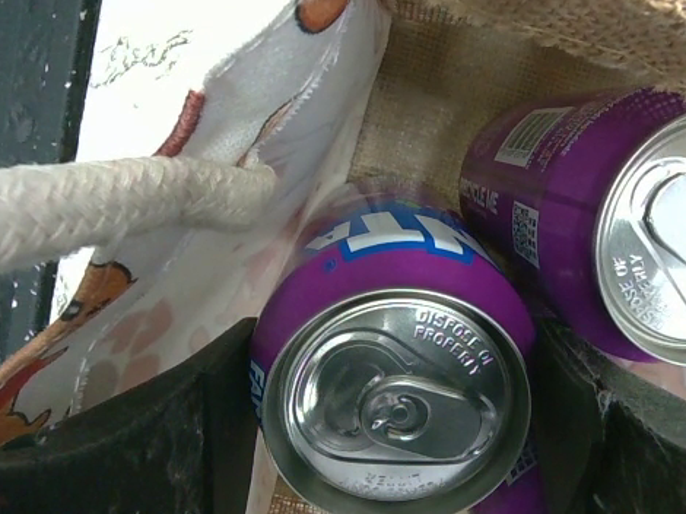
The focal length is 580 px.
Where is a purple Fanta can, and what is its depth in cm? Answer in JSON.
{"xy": [391, 340], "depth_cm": 10.4}
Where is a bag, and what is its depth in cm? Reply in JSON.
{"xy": [399, 86], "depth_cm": 20.9}
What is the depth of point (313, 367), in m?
0.104
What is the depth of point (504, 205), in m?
0.146
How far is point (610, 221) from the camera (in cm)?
11.2
